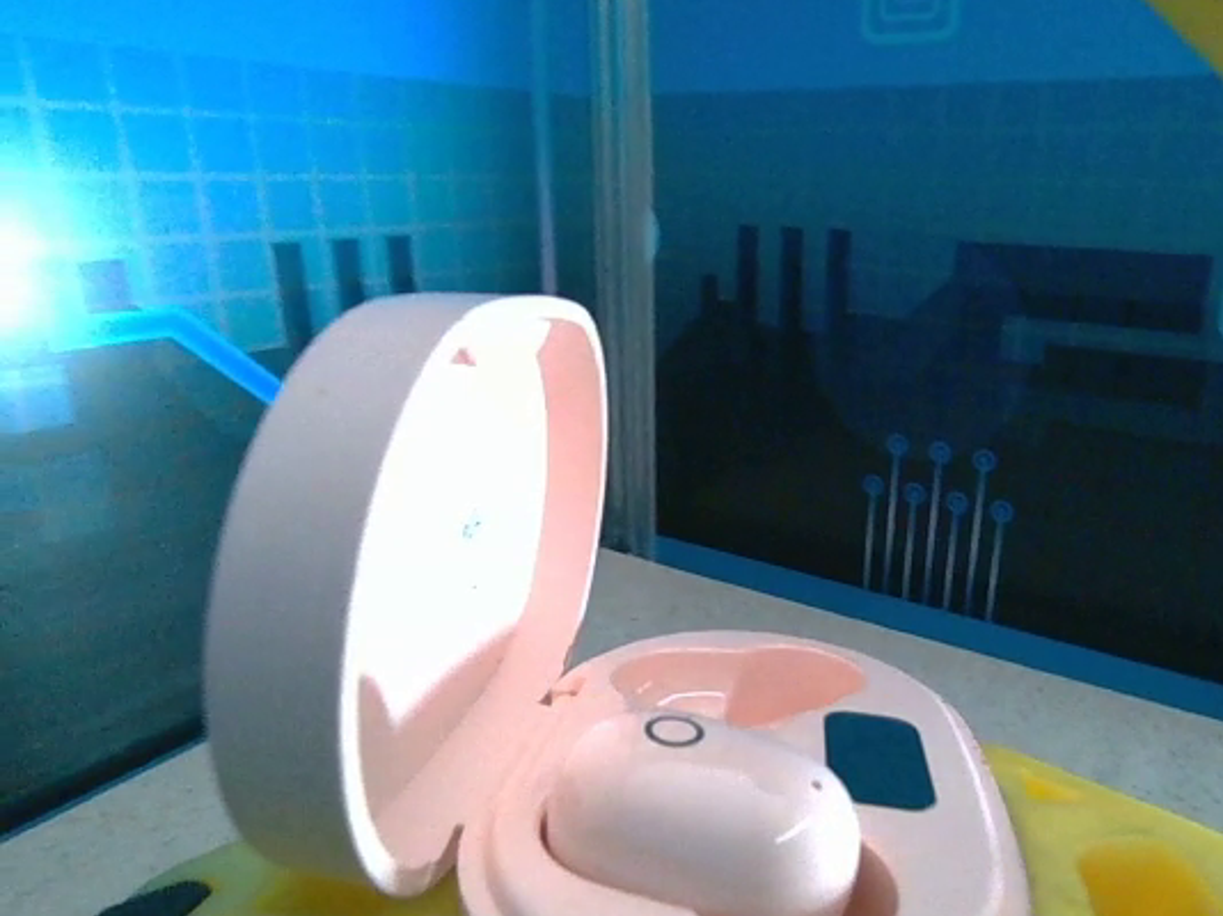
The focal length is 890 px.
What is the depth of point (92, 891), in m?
0.43
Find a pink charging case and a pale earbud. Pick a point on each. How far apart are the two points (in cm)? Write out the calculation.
Pink charging case: pixel (395, 704), depth ≈ 6.4 cm
Pale earbud: pixel (674, 807), depth ≈ 5.8 cm
Offset in the image plane ≈ 2.1 cm
Depth offset = 6.4 - 5.8 = 0.6 cm
Total distance = √(offset in the image plane² + depth offset²) = √(2.1² + 0.6²) = 2.2 cm
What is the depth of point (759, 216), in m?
0.75
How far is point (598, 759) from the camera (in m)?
0.06
